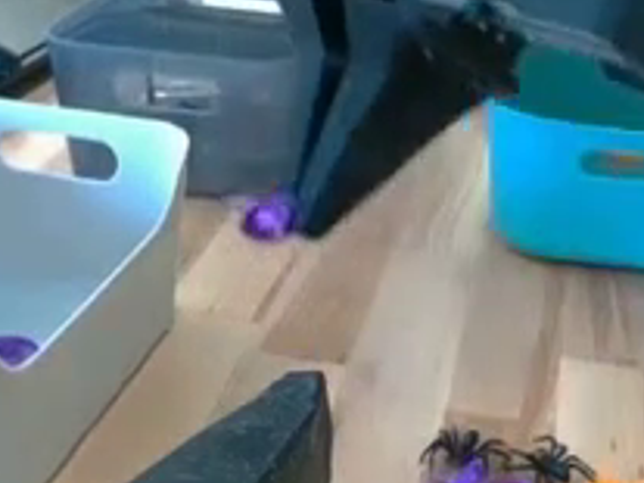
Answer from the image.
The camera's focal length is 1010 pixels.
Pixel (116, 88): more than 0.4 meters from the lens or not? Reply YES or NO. YES
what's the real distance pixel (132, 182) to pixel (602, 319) 0.220 meters
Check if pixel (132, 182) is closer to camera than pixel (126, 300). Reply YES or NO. NO
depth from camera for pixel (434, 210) 0.558 meters
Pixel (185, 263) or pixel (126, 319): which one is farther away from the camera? Pixel (185, 263)
